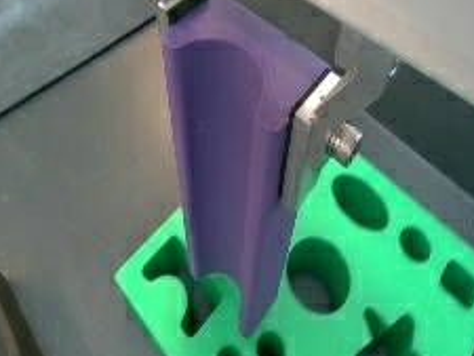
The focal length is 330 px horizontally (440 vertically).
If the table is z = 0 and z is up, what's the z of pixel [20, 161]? ~0.0 inches
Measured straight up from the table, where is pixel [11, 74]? ~0.9 inches
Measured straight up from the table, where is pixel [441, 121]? ~1.6 inches
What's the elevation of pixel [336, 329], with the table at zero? ~1.9 inches
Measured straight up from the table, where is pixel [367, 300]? ~1.9 inches
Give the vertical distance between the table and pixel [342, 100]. ~8.8 inches
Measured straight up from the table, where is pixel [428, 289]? ~1.9 inches
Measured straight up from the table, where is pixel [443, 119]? ~1.7 inches
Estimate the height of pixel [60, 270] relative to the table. ~0.0 inches
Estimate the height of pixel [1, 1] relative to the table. ~2.6 inches
